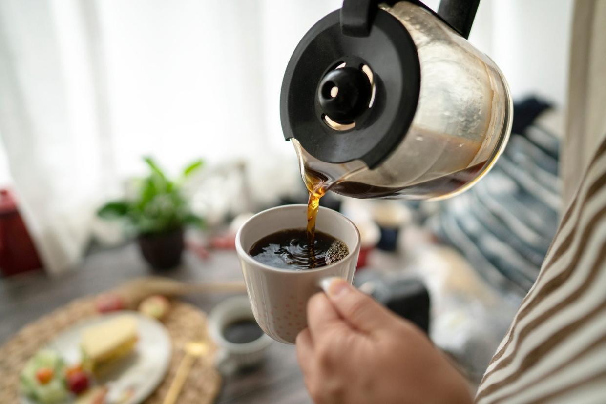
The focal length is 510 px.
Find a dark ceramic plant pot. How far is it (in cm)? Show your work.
Pixel: (162, 249)
Edge pixels: (141, 251), (183, 246)
Size in the image = sqrt((183 - 141)^2 + (251 - 246)^2) = 42 px
Real size ≈ 7.0 cm
Distance from the camera = focal length * real size / size in the image = 510 * 7.0 / 42 = 85.0 cm
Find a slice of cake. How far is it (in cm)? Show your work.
Pixel: (108, 341)
Edge pixels: (85, 358), (136, 321)
Size in the image = sqrt((136 - 85)^2 + (358 - 321)^2) = 63 px
Real size ≈ 8.4 cm
Distance from the camera = focal length * real size / size in the image = 510 * 8.4 / 63 = 68.0 cm
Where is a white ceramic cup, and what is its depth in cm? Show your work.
Pixel: (290, 285)
Edge pixels: (262, 328), (321, 207)
Size in the image = sqrt((321 - 262)^2 + (328 - 207)^2) = 135 px
Real size ≈ 10.1 cm
Distance from the camera = focal length * real size / size in the image = 510 * 10.1 / 135 = 38.2 cm
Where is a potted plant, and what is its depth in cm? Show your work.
Pixel: (157, 215)
Edge pixels: (155, 162), (157, 268)
Size in the image = sqrt((157 - 155)^2 + (268 - 162)^2) = 106 px
Real size ≈ 17.3 cm
Distance from the camera = focal length * real size / size in the image = 510 * 17.3 / 106 = 83.2 cm
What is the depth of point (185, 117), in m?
0.919
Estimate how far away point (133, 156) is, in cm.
90.7
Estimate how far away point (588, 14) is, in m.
0.418
